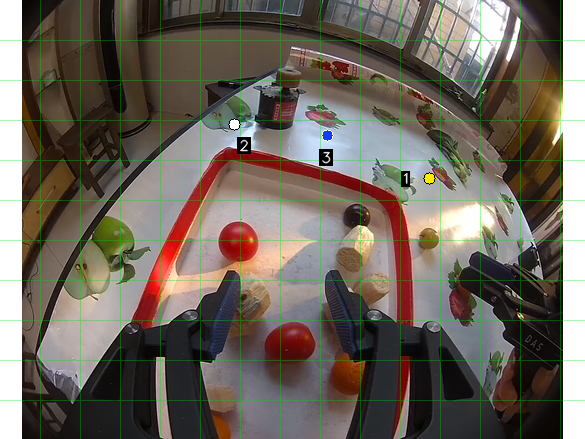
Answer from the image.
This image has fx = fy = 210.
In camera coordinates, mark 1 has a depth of 30.4 cm.
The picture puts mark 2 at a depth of 27.7 cm.
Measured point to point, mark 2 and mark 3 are 14.4 cm apart.
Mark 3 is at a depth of 30.5 cm.
